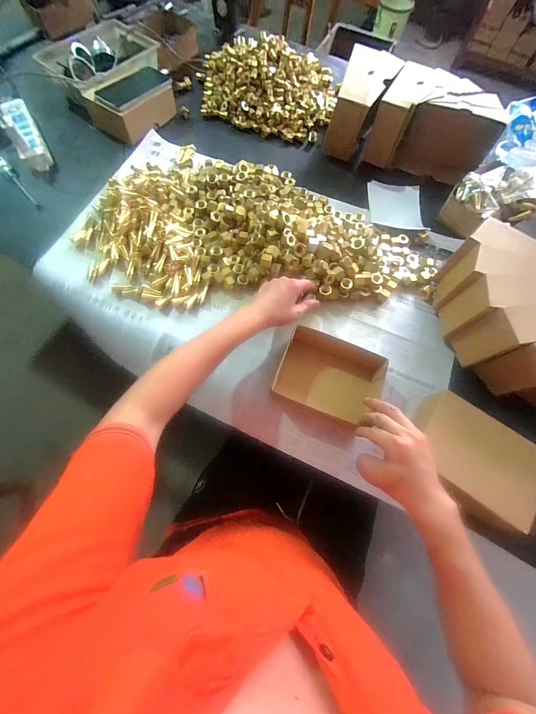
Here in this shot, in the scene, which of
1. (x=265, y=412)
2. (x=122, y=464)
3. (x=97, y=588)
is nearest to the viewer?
(x=97, y=588)

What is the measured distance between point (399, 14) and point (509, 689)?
9.042 feet

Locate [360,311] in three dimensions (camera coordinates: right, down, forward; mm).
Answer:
(173, -86, 501)

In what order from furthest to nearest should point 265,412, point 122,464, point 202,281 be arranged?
point 202,281 > point 265,412 > point 122,464

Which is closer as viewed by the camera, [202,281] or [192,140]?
[202,281]

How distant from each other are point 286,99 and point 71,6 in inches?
28.02

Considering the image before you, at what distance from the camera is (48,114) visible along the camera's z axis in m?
0.654

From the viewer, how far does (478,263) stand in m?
0.396

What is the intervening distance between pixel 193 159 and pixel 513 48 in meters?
2.484

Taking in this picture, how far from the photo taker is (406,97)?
53.7 cm

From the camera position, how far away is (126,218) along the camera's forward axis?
52.0cm

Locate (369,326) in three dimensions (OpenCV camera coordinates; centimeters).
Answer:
(18.6, -5.6, 49.0)

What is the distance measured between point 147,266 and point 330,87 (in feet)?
2.260

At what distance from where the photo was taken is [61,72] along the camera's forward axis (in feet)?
2.002

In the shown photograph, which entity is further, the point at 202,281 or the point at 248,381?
the point at 202,281

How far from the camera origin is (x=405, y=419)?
349 millimetres

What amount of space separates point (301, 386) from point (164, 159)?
23.69 inches

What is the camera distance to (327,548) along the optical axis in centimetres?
54.0

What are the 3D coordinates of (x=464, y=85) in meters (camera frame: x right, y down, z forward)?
(0.396, -0.548, 0.538)

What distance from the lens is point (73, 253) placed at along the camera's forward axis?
512 millimetres

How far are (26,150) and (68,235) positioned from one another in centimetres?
24.4

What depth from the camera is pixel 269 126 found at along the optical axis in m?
0.653

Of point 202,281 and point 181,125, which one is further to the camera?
point 181,125
